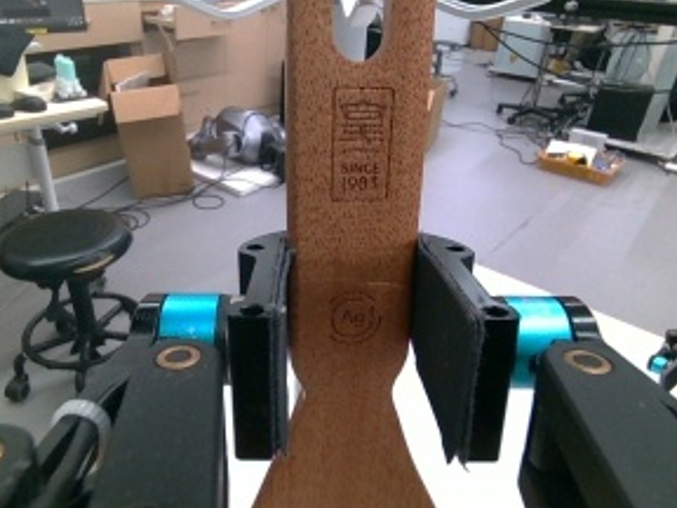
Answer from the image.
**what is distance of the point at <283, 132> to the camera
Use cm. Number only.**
280

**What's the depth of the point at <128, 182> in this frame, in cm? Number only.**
251

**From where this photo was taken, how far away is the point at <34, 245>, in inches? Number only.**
45

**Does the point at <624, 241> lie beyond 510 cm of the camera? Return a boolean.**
False

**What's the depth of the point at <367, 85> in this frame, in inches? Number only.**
3

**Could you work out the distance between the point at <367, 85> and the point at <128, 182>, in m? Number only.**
2.67

